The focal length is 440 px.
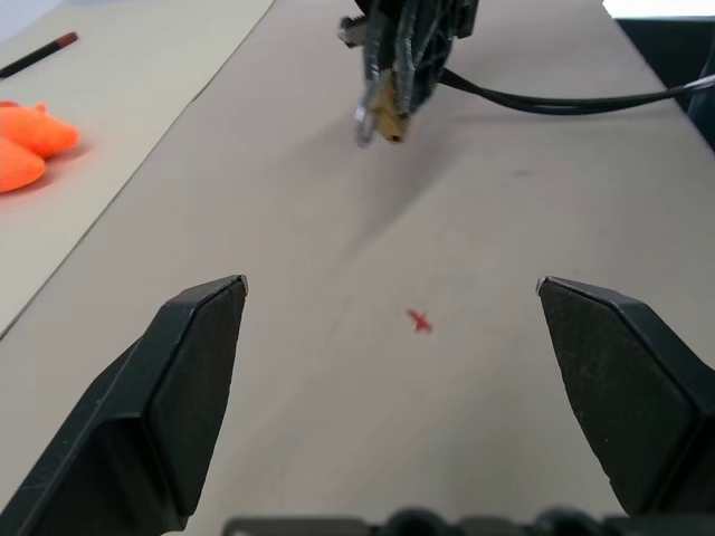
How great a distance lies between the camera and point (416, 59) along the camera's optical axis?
0.582 ft

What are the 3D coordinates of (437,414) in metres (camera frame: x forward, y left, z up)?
(0.162, -0.030, -0.054)

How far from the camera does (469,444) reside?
0.147 m

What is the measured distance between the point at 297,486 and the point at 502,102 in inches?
10.91

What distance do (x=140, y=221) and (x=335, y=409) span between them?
0.192 metres

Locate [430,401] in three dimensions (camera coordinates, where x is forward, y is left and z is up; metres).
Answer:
(0.168, -0.028, -0.050)

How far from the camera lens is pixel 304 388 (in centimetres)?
18.3

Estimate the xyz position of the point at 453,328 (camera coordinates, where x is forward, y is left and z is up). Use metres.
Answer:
(0.192, -0.042, -0.026)

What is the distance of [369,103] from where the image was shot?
0.182 m

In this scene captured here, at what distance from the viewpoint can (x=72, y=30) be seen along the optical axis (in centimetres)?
62.0

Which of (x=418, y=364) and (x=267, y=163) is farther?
(x=267, y=163)

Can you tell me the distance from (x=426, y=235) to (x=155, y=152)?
0.235m

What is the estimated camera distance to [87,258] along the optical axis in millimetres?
266

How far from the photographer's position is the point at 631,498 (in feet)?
0.233

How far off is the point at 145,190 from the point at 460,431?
26.7 centimetres

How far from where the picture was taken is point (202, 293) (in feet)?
0.278

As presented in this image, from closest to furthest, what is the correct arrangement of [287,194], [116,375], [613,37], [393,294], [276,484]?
[116,375]
[276,484]
[393,294]
[287,194]
[613,37]

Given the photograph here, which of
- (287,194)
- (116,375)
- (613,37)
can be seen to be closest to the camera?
(116,375)

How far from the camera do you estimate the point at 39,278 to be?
259 millimetres

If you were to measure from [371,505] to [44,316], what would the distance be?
0.668 feet

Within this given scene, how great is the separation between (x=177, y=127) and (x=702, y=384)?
1.286 ft

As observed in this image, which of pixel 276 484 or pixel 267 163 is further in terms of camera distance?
pixel 267 163

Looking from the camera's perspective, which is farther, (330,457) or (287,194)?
(287,194)
